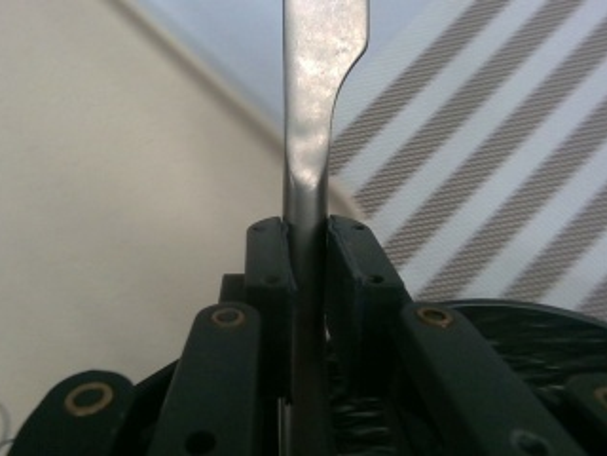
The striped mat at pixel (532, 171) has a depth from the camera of 17.5 centimetres.
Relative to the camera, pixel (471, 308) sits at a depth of 14.3 centimetres.
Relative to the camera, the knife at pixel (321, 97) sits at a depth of 9.7 centimetres.
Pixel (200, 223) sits 17.3 centimetres from the camera.
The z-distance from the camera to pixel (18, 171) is 17.8 centimetres.
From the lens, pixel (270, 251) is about 8.6 centimetres away.
